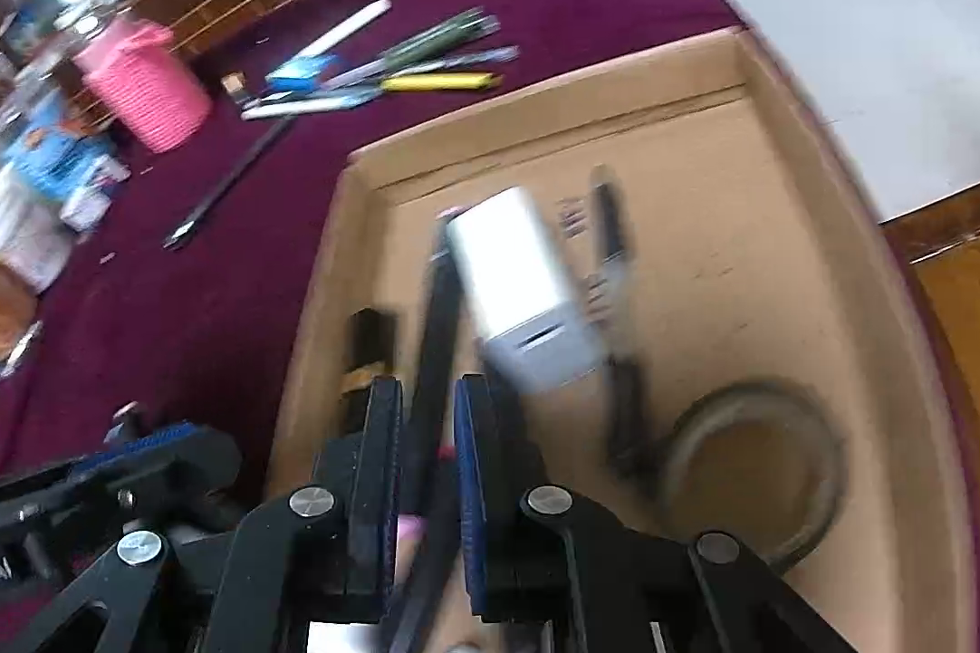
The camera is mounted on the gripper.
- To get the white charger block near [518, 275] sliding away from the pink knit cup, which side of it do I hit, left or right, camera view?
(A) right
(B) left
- (B)
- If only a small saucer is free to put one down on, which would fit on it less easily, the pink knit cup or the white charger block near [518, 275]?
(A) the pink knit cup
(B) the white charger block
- (A)
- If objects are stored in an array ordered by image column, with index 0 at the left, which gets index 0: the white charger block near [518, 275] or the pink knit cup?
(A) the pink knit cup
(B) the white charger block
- (A)
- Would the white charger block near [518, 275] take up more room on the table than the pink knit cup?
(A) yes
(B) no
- (B)
